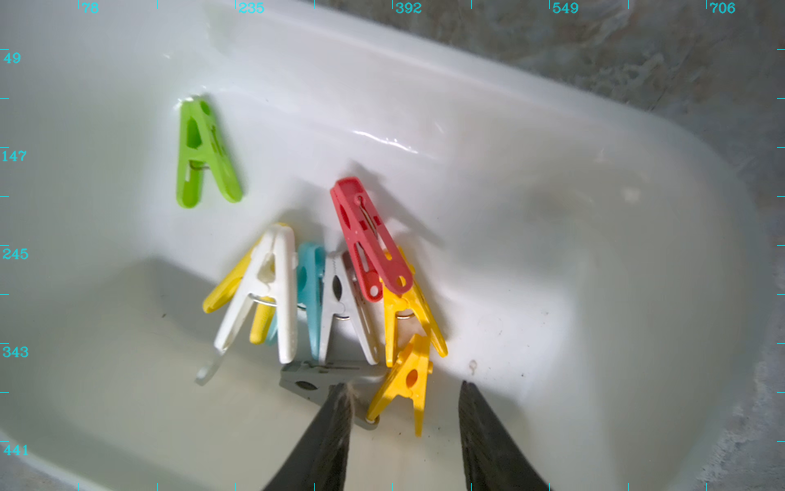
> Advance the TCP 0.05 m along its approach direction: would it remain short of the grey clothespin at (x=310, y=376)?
no
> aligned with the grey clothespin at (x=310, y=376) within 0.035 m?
no
